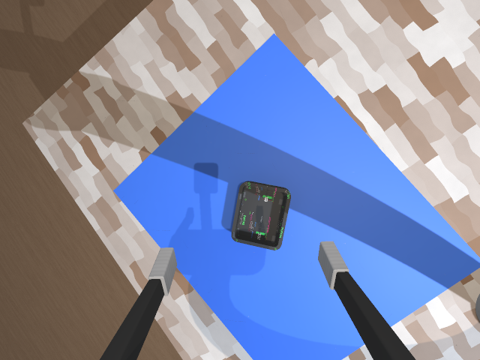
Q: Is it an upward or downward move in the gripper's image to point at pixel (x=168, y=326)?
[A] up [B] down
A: B
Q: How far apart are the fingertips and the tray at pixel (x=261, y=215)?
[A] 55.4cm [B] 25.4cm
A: B
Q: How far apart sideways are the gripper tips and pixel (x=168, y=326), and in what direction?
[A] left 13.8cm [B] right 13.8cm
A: A
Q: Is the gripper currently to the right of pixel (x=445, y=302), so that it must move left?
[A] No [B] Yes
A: A
